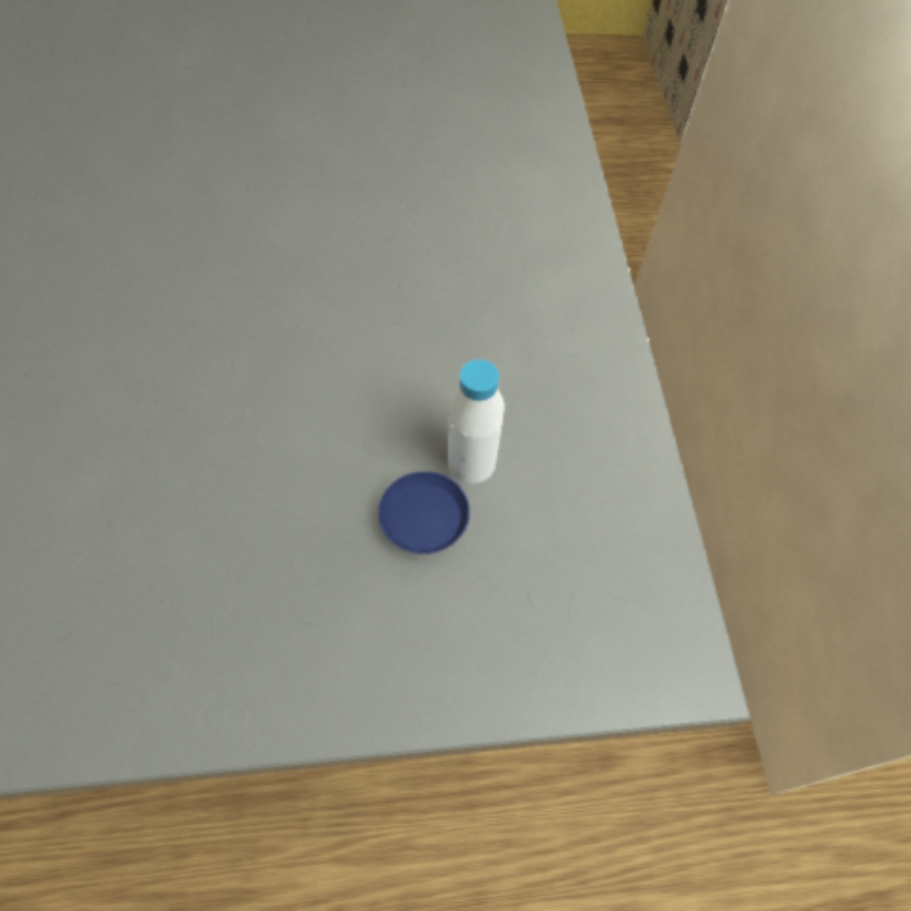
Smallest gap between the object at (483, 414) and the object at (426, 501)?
0.3 inches
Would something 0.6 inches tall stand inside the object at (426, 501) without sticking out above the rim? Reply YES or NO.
NO
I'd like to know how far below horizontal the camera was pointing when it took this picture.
60°
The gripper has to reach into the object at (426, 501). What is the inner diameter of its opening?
3.0 inches
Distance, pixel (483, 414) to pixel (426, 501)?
4.5 inches
